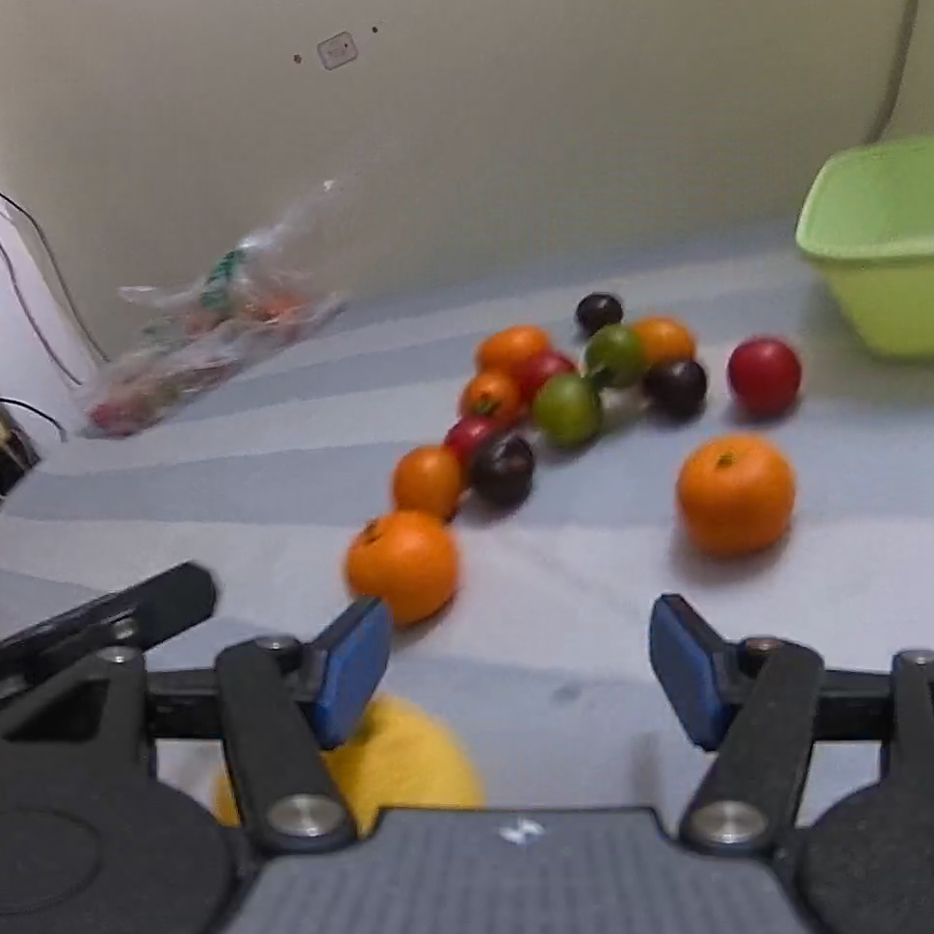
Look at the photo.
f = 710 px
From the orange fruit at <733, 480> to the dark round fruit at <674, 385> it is eight centimetres.
